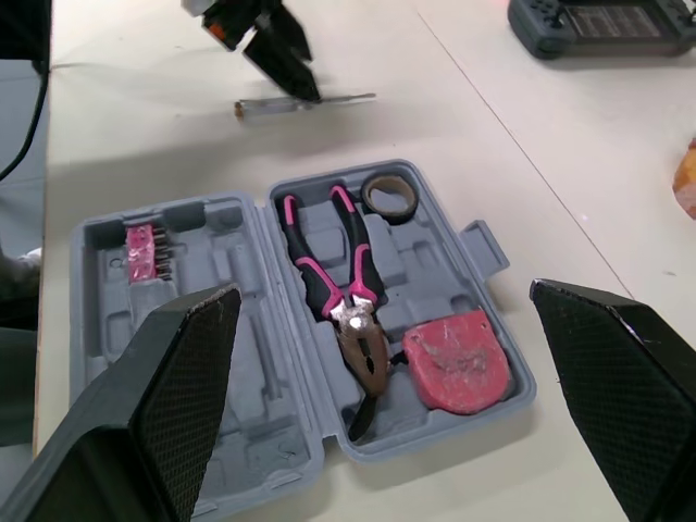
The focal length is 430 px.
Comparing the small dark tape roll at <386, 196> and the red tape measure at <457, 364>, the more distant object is the small dark tape roll.
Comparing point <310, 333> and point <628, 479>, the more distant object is point <310, 333>.
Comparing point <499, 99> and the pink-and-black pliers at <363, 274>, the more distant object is point <499, 99>.
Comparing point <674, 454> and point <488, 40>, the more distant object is point <488, 40>.
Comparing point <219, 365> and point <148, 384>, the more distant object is point <219, 365>.
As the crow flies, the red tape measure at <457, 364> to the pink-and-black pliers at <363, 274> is 81 millimeters.
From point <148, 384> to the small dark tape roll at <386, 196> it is 283 millimeters.
